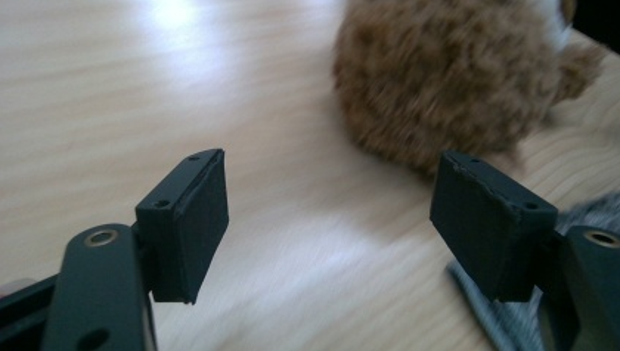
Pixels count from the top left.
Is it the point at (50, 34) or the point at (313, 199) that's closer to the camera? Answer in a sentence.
The point at (313, 199) is closer.
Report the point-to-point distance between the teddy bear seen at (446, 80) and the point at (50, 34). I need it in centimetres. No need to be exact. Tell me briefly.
About 29 centimetres, straight-line.
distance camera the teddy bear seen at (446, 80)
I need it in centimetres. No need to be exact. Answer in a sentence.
It's 17 centimetres away.
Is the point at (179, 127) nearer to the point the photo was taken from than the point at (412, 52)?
no
